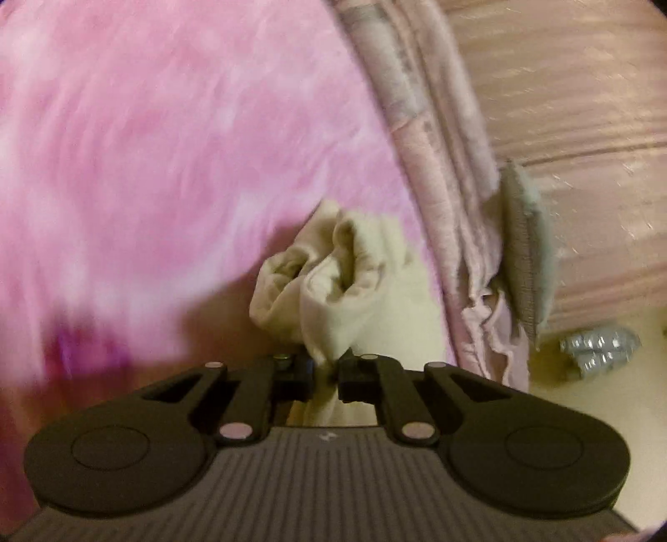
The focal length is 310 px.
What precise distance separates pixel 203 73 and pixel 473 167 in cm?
49.9

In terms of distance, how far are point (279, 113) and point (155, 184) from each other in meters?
0.143

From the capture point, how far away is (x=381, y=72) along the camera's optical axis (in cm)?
46.2

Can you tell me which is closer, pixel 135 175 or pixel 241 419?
pixel 241 419

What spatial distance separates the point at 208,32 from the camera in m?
0.176

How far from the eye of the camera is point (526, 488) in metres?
0.036

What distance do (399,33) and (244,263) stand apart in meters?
0.512

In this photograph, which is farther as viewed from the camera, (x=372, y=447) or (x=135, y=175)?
(x=135, y=175)

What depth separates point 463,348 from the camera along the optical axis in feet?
2.131

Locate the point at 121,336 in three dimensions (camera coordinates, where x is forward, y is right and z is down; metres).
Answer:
(0.111, -0.088, 0.030)

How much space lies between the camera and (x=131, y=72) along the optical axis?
12.4cm

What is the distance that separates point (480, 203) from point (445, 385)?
551 mm

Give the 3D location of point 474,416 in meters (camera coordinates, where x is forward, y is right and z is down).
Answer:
(0.061, 0.034, 0.035)

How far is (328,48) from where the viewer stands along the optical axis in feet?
1.153

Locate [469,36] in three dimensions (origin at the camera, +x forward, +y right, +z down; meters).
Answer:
(1.160, 0.744, -1.200)

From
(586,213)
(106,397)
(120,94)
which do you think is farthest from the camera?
(586,213)

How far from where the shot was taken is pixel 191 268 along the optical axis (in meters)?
0.150

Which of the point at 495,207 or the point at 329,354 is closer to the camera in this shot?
the point at 329,354

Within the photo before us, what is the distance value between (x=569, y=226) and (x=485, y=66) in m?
1.000

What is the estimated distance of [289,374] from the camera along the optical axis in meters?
0.099

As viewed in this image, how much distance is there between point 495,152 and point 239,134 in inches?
64.63

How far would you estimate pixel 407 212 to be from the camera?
0.482 meters

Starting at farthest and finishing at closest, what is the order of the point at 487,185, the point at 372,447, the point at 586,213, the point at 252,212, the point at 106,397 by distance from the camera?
1. the point at 586,213
2. the point at 487,185
3. the point at 252,212
4. the point at 106,397
5. the point at 372,447
